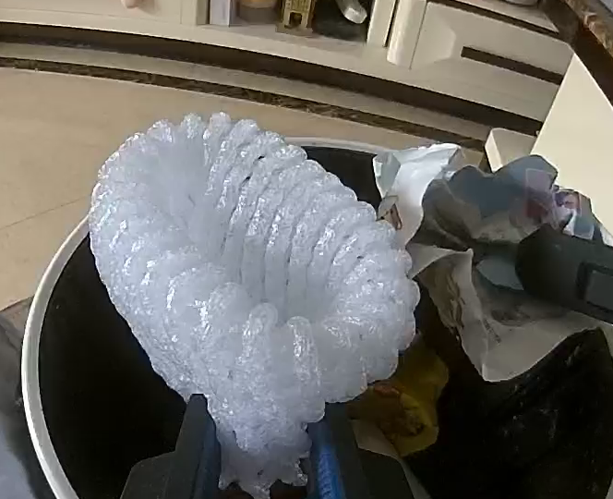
deeper object, the point at (25, 100) vs the point at (563, 4): the point at (25, 100)
the point at (517, 224) z-depth: 5.5 inches
straight-line distance the point at (517, 224) to the point at (563, 4): 36.7 inches
more remote of the point at (97, 480) and the point at (403, 49): the point at (403, 49)
farther from camera (the point at (534, 22) vs the point at (4, 46)): the point at (4, 46)
